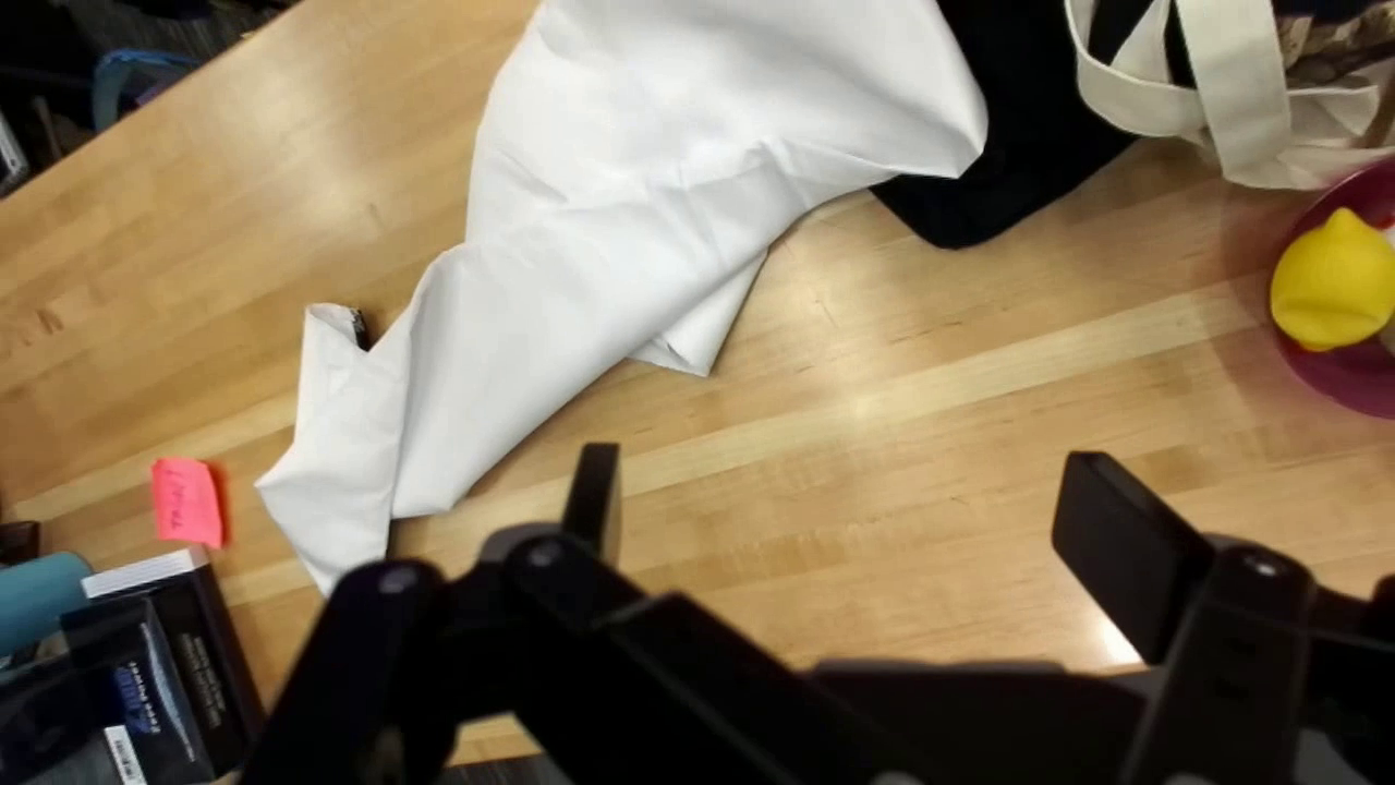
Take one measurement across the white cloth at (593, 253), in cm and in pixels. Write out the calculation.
True size ≈ 22.6 cm
Endpoints: (483, 114), (689, 373)
Apparent size = √((689 − 483)² + (373 − 114)²) = 331 px
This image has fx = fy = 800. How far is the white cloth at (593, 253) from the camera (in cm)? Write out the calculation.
Distance = focal length × true size ÷ apparent size = 800 × 22.6 ÷ 331 = 54.6 cm
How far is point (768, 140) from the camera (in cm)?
43.5
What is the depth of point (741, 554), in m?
0.539
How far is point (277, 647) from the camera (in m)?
0.687
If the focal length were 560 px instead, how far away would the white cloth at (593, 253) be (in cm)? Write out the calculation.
Distance = focal length × true size ÷ apparent size = 560 × 22.6 ÷ 331 = 38.2 cm
